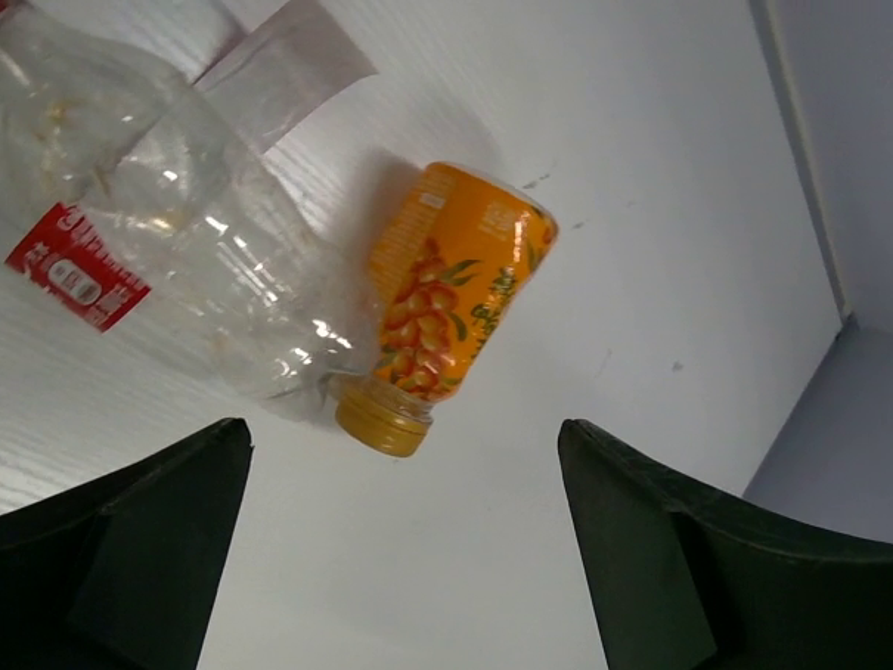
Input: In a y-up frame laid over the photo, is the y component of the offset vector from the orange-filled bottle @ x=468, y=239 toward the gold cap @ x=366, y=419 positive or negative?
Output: negative
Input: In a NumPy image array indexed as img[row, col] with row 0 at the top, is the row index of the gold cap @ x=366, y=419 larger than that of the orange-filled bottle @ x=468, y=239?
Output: yes
